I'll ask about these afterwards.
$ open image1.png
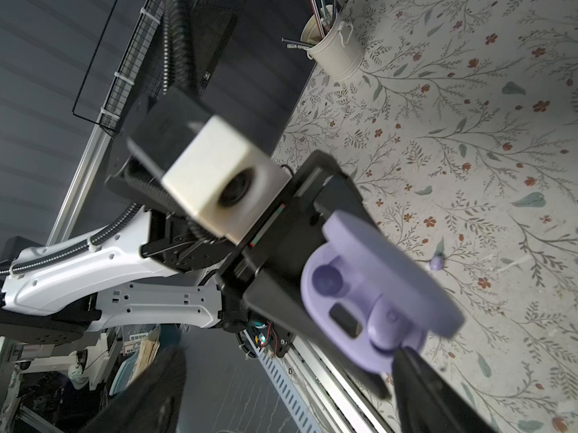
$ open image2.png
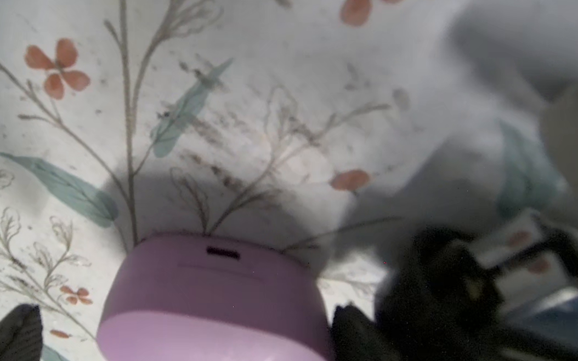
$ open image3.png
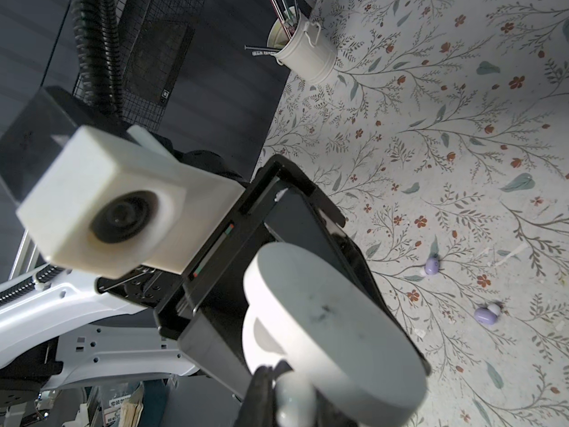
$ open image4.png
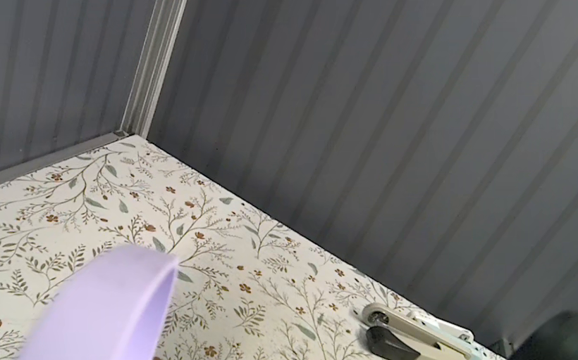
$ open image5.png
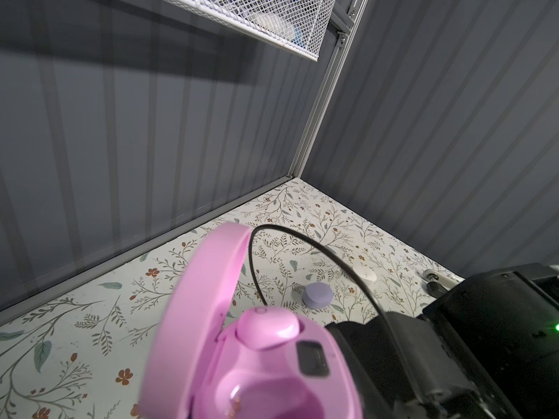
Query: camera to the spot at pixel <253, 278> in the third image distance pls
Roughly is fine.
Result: 8 centimeters.
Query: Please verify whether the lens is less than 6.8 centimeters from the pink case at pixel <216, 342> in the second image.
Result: No.
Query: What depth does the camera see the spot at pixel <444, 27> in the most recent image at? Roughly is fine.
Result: The depth is 60 centimeters.
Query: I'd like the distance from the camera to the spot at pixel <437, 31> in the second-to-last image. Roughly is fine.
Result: Maybe 73 centimeters.
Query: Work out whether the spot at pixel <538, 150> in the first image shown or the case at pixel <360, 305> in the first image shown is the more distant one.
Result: The spot at pixel <538, 150> in the first image shown.
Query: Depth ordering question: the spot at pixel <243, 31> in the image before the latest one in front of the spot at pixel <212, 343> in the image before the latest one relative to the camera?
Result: No.
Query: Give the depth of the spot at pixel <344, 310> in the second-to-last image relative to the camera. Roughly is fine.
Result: The camera is 67 centimeters from the spot at pixel <344, 310> in the second-to-last image.
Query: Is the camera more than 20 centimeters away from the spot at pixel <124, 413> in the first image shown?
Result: No.
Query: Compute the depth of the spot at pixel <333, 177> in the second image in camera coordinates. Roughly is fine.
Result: Its depth is about 9 centimeters.
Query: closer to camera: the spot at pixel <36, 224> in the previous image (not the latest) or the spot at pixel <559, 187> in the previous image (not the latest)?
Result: Going with the spot at pixel <36, 224> in the previous image (not the latest).
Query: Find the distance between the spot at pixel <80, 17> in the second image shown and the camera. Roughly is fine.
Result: The camera is 6 centimeters from the spot at pixel <80, 17> in the second image shown.
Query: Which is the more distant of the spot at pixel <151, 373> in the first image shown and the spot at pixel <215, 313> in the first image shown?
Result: That's the spot at pixel <215, 313> in the first image shown.
